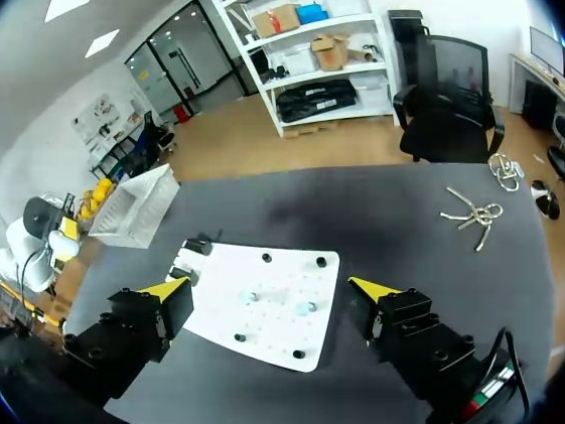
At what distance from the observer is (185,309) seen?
93mm

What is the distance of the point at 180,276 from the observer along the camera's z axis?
1.036 feet

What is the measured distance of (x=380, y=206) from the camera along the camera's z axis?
301mm

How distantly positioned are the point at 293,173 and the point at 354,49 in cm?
169.7

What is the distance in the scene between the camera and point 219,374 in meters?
0.216

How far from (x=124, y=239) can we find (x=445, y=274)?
0.637 metres

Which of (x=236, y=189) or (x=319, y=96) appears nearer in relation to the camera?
(x=236, y=189)

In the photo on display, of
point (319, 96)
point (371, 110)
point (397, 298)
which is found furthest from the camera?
point (319, 96)

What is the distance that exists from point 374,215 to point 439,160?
0.760m

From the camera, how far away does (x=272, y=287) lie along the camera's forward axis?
0.274 m

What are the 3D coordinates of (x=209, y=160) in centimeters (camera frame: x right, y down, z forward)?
(-83.1, -59.0, 230.5)

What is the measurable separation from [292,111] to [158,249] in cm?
174.7

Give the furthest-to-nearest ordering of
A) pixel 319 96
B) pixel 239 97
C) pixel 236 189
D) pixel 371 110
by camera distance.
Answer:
pixel 239 97 > pixel 319 96 > pixel 371 110 > pixel 236 189

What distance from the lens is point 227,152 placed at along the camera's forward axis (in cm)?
227.5

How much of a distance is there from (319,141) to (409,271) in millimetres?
1711

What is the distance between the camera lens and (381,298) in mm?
79

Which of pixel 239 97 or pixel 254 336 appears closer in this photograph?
pixel 254 336

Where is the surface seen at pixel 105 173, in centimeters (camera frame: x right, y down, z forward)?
(-291.1, -61.6, 257.2)

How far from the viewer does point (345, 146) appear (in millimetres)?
1614

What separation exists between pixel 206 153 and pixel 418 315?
8.891 feet

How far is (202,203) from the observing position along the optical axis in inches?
18.71

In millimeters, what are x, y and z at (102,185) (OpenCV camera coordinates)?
(-2537, -356, 2196)

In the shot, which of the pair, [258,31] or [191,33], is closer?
[258,31]
